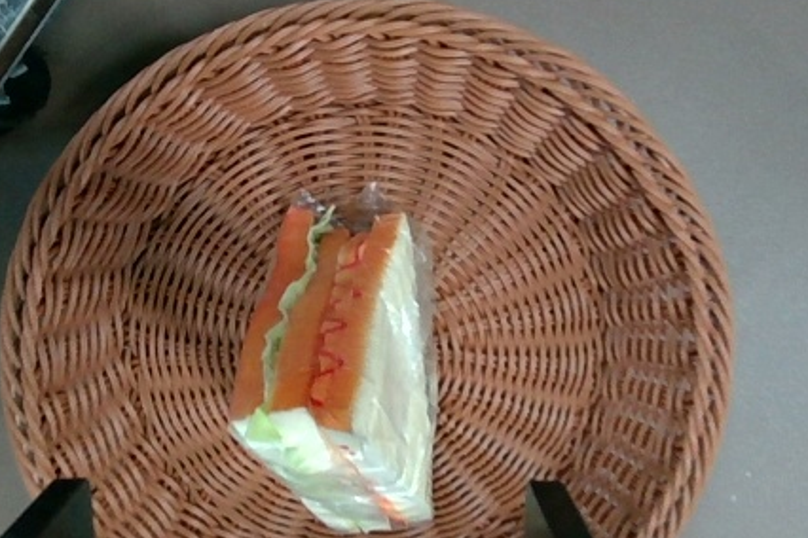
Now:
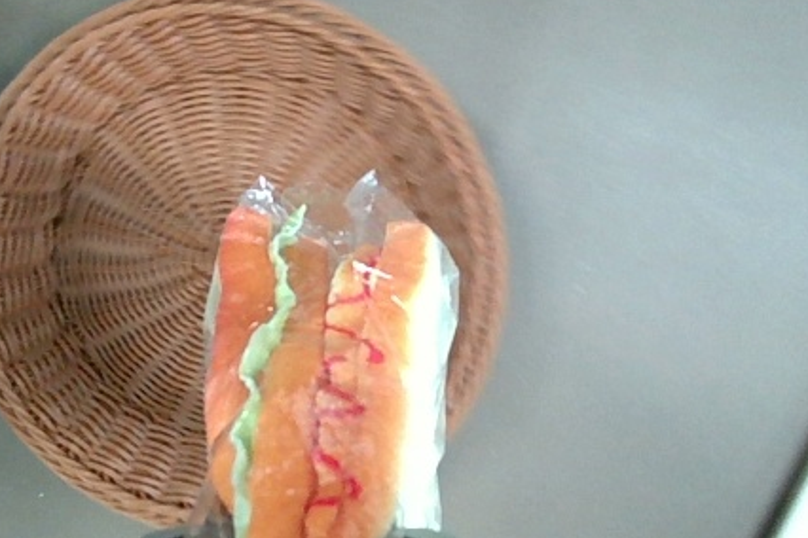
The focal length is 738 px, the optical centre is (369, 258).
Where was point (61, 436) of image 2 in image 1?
hidden
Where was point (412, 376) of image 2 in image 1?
moved
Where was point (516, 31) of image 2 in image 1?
[784, 188]
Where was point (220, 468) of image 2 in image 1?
moved
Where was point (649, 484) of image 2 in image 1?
out of view
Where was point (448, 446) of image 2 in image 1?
out of view
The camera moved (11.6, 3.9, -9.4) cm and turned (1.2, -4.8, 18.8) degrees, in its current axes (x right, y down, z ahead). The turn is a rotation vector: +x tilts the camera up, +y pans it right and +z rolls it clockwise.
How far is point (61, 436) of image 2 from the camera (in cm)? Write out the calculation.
Same point in image 1: hidden, so can't triangulate
Estimated depth ≈ 41.0 cm
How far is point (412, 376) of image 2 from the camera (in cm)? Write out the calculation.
Same point in image 1: it moved, so can't triangulate
Estimated depth ≈ 14.4 cm
